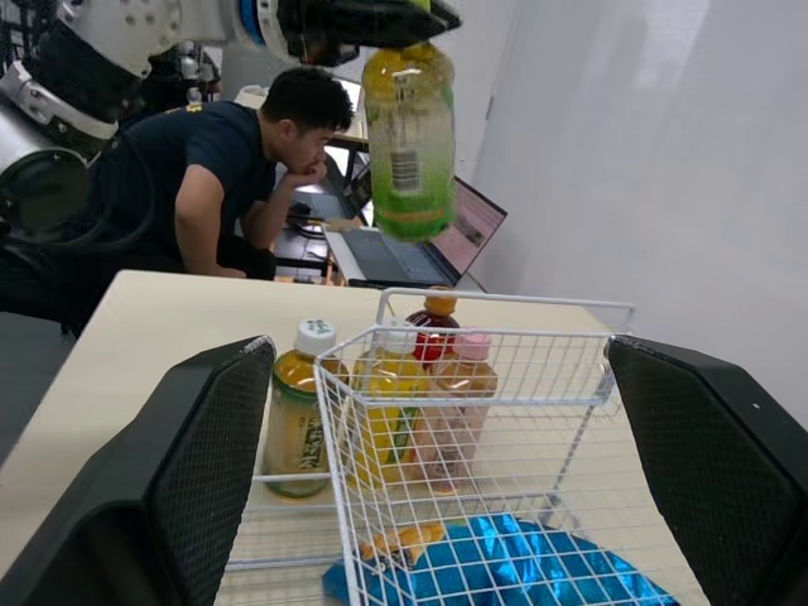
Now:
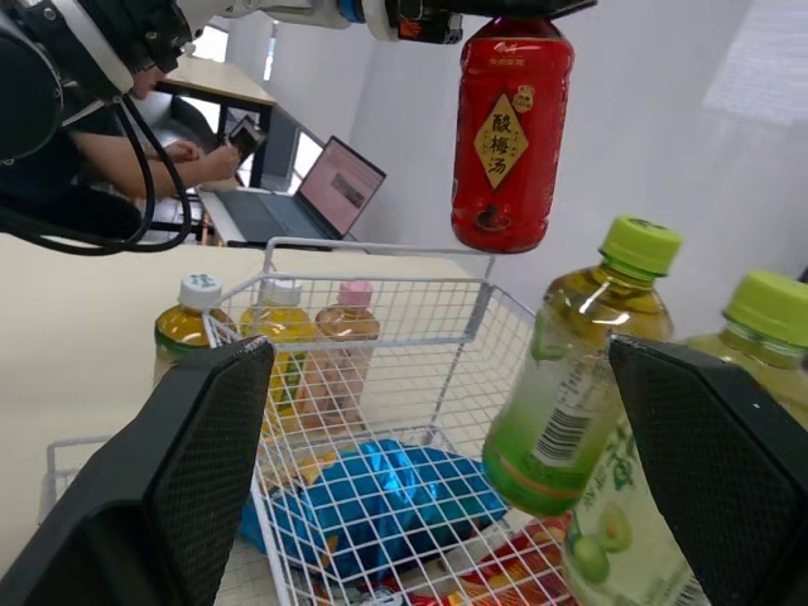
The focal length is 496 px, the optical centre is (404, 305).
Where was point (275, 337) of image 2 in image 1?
[386, 390]
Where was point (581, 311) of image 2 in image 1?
hidden
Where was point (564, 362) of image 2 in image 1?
hidden
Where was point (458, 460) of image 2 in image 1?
[590, 552]
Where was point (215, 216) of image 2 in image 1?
[338, 255]
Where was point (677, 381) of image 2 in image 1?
on the gripper
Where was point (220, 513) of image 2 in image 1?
on the gripper
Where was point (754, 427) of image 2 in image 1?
on the gripper
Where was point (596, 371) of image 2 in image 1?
hidden
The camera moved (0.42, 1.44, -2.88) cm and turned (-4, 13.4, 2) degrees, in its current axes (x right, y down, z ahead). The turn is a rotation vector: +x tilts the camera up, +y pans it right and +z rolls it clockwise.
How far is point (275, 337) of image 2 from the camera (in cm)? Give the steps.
In image 1: (386, 390)
Lens distortion: small
With the camera's turn undone = (386, 390) rotated by (4, -13.4, -2) degrees = (270, 360)
Shift in y = 360 - 337 = 23 px
Pixels from centre = 360 - 305 = 55 px
Depth = (focal length × move down - pixels from centre × move ahead) / shift = (496 × 1.44 - 55 × (-2.88)) / 23 = (714.24 - (-158.4)) / 23 = 872.64 / 23 = 37.9 cm
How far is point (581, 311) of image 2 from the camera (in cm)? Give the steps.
In image 1: hidden, so can't triangulate
Estimated depth ≈ 21.4 cm
